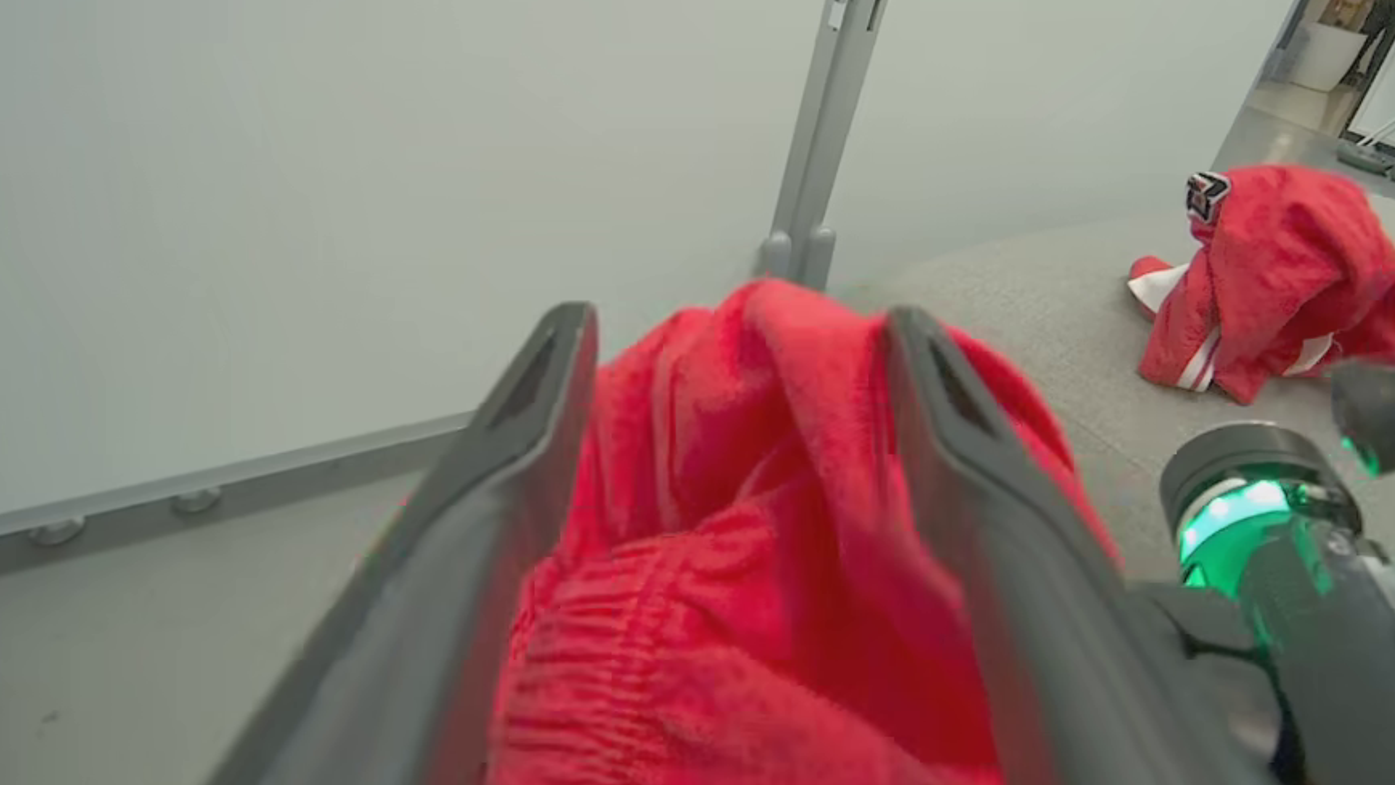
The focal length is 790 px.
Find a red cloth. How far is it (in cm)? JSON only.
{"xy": [1281, 302], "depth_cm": 44.9}
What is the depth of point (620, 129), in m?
0.698
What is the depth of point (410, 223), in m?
0.629
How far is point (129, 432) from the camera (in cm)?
58.3
